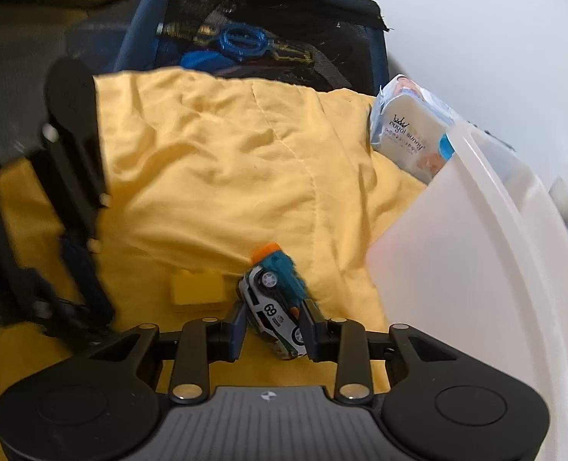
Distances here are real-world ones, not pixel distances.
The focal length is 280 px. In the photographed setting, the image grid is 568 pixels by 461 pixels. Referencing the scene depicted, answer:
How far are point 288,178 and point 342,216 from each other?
54 millimetres

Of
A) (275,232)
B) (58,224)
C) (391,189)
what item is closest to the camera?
(58,224)

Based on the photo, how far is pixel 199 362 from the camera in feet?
0.22

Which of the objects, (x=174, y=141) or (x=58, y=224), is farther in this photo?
(x=174, y=141)

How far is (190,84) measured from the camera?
0.849ft

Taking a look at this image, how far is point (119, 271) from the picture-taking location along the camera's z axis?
146 millimetres

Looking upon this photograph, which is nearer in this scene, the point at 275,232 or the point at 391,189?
the point at 275,232

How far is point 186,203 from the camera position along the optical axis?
0.18 m

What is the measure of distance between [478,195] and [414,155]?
0.634 feet

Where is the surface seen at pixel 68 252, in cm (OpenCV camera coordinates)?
(-10.1, 0.9, 10.6)

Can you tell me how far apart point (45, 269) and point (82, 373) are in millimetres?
120

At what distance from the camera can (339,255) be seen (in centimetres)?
21.0

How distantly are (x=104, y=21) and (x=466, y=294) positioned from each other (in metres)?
0.56

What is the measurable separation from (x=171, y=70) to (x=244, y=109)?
0.10m

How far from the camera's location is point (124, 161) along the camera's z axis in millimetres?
180

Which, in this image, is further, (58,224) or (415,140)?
(415,140)

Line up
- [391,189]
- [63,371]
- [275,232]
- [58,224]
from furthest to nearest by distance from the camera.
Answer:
[391,189] → [275,232] → [58,224] → [63,371]

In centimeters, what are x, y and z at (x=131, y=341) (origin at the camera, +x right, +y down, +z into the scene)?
(-4.7, 3.4, 7.4)

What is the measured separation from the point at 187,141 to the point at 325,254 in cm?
13.7

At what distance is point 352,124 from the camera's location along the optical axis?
0.32 m

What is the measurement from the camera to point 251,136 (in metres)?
0.24

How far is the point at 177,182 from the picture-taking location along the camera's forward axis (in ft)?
0.63

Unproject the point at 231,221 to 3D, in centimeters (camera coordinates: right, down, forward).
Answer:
(-3.5, -0.6, 19.1)
